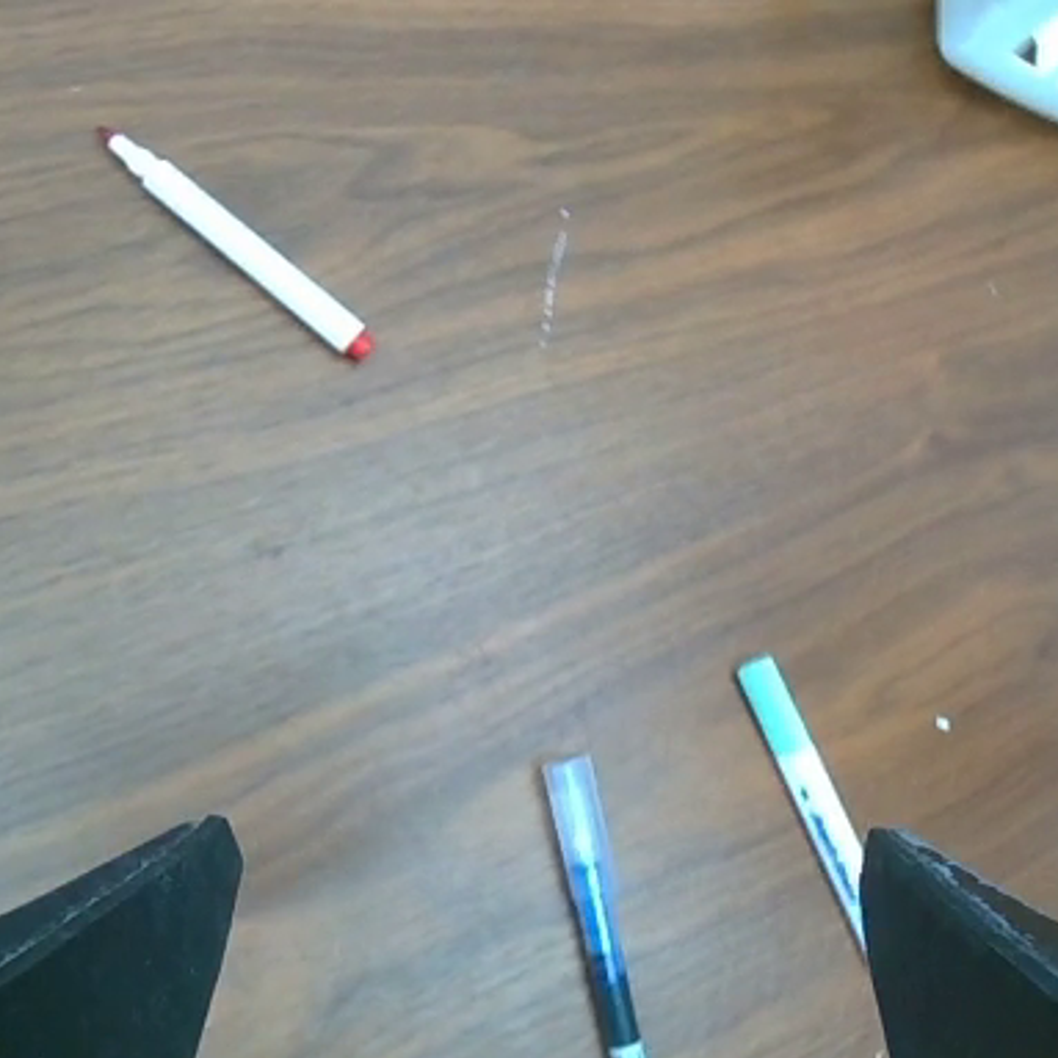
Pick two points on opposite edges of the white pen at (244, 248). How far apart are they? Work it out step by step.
Physical span ≈ 9.1 cm
Opposite edges: (100, 128), (369, 353)
Span in pixels = √((369 - 100)² + (353 - 128)²) = 351 px
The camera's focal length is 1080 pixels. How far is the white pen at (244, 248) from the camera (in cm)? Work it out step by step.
Depth = focal length · physical span / span in pixels = 1080 · 9.1 / 351 = 28.0 cm
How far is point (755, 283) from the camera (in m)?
0.35
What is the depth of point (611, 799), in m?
0.32
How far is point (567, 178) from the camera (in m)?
0.33
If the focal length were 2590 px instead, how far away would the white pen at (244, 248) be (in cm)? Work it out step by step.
Depth = focal length · physical span / span in pixels = 2590 · 9.1 / 351 = 67.1 cm
